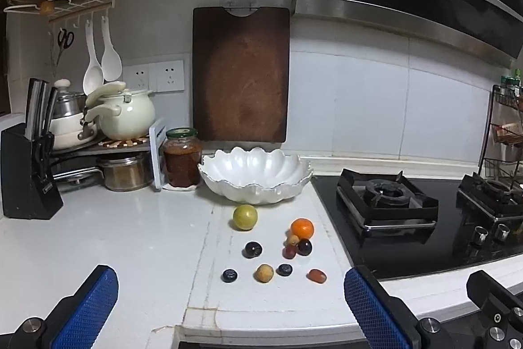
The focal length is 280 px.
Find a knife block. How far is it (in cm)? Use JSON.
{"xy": [29, 190], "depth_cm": 52.0}
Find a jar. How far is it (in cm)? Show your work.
Position in the image: (183, 148)
Opposite edges: (164, 160), (201, 154)
Size in the image = sqrt((201 - 164)**2 + (160 - 154)**2) = 37 px
Real size ~ 9.6 cm
Depth = focal length * real size / size in the image = 280 * 9.6 / 37 = 72.6 cm
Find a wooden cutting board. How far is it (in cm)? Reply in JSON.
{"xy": [240, 55], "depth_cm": 68.4}
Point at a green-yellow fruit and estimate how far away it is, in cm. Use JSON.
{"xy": [245, 216], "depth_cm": 51.4}
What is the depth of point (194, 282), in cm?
39.8
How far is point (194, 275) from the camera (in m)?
0.41
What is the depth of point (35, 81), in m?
0.42
